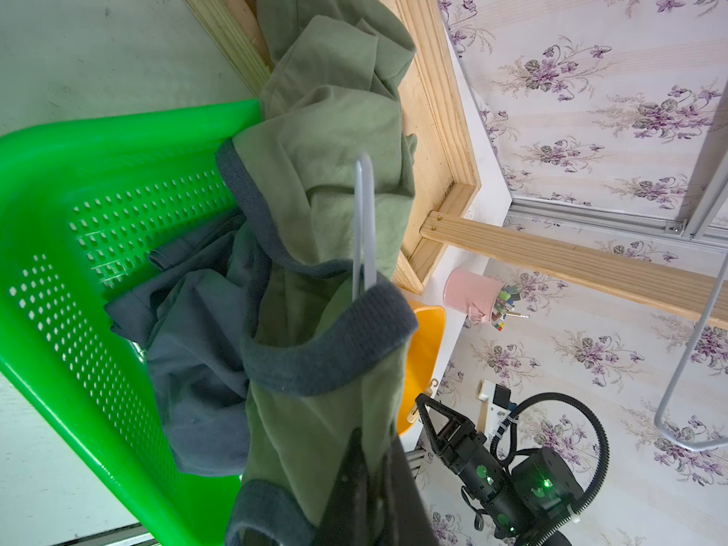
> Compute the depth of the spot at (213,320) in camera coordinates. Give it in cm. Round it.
24
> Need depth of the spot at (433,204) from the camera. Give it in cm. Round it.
56
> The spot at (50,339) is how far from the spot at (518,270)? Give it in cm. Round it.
95
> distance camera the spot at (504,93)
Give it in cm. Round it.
58
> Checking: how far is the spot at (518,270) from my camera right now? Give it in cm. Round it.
88
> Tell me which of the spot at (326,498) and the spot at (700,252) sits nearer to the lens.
spot at (326,498)
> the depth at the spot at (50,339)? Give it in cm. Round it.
18
